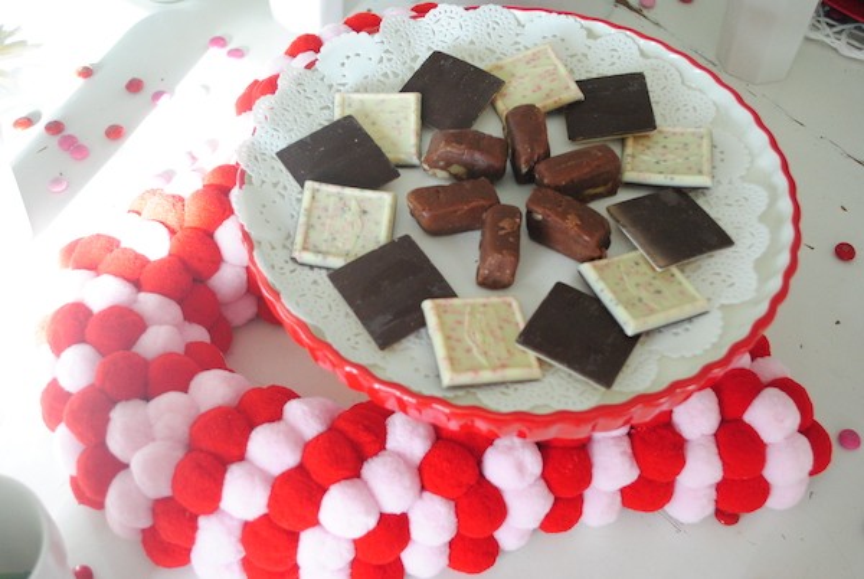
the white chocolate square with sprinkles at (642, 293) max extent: 54 mm
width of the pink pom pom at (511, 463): 24 mm
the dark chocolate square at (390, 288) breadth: 39 mm
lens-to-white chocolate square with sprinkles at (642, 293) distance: 592 mm
